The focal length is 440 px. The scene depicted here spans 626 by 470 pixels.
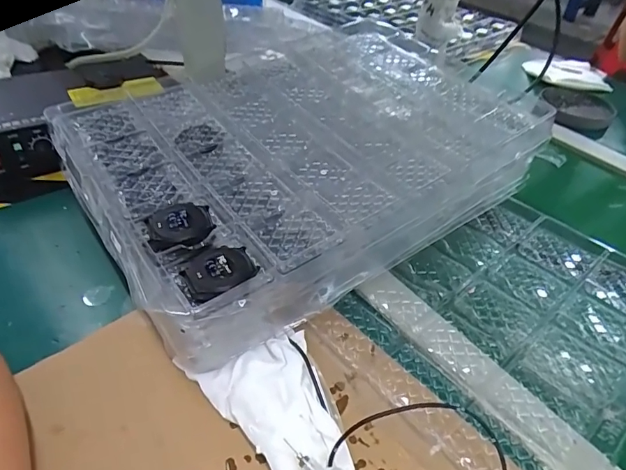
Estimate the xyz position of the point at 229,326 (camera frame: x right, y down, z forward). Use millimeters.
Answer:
(-60, 65, 315)

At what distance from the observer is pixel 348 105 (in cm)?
51.0

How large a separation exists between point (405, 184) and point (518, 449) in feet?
0.742

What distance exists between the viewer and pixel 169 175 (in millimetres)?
399

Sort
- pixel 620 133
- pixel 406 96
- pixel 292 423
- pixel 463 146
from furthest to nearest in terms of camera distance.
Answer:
1. pixel 620 133
2. pixel 406 96
3. pixel 463 146
4. pixel 292 423

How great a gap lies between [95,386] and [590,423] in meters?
0.357

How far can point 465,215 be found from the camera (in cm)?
45.7

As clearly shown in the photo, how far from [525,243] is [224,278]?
329 millimetres

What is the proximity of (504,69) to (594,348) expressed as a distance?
789 mm

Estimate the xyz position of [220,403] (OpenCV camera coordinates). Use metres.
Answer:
(-0.065, 0.118, 0.310)

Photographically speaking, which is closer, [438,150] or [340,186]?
[340,186]

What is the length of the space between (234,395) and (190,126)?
0.277 meters

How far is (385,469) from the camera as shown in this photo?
0.293 meters

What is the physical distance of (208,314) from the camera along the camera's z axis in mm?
293

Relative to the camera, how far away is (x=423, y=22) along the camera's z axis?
0.764 meters

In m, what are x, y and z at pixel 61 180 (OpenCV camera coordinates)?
(-0.287, -0.062, 0.503)

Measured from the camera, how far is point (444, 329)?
37.5 cm

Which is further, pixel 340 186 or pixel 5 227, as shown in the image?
pixel 5 227

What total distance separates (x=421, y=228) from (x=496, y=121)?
17.3cm

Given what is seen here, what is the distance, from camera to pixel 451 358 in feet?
1.172

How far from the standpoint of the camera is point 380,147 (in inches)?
17.42

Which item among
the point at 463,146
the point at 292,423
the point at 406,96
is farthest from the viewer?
the point at 406,96

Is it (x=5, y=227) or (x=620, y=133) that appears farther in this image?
(x=620, y=133)
